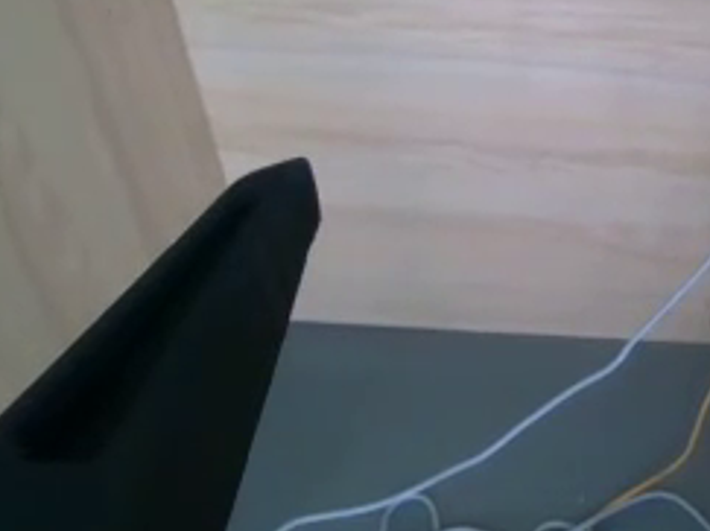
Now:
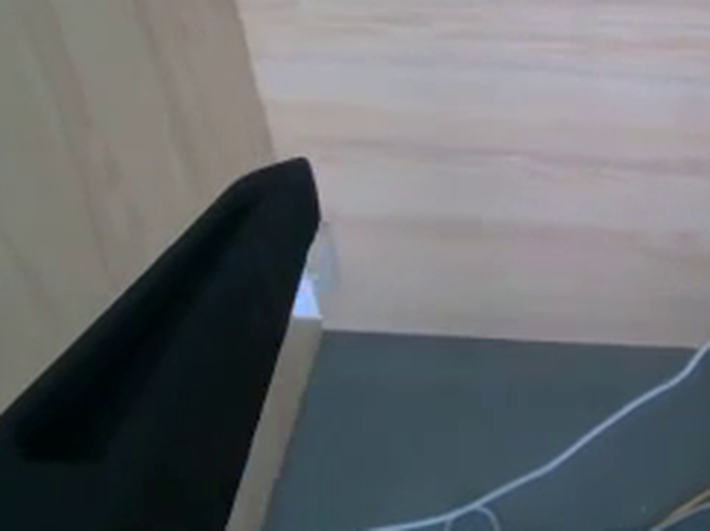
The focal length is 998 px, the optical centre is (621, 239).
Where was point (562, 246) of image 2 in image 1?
[504, 236]
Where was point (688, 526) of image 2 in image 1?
[626, 516]
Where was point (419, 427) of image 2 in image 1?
[361, 416]
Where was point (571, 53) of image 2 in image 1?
[505, 43]
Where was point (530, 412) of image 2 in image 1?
[473, 402]
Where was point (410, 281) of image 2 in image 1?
[354, 271]
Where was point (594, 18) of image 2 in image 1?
[527, 8]
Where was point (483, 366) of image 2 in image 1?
[428, 356]
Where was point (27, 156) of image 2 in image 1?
out of view
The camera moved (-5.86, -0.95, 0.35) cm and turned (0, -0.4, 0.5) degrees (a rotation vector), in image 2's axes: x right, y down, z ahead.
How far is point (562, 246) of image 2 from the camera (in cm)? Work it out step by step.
In image 1: (504, 236)
Lens distortion: small
With the camera's turn undone = (504, 236) rotated by (0, 0.4, -0.5) degrees = (511, 237)
Parallax in x = 511 - 562 = -51 px
Pixels from centre = 511 - 621 = -110 px
Depth = (focal length * move right - pixels from centre * move ahead) / parallax = (998 * (-5.86) - (-110) * 0.35) / (-51) = (-5848.28 - (-38.5)) / (-51) = -5809.78 / (-51) = 113.9 cm
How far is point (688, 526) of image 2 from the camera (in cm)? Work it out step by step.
In image 1: (626, 516)
Lens distortion: small
With the camera's turn undone = (626, 516) rotated by (0, 0.4, -0.5) degrees = (635, 516)
Parallax in x = 635 - 688 = -53 px
Pixels from centre = 635 - 621 = 14 px
Depth = (focal length * move right - pixels from centre * move ahead) / parallax = (998 * (-5.86) - 14 * 0.35) / (-53) = (-5848.28 - 4.9) / (-53) = -5853.18 / (-53) = 110.4 cm
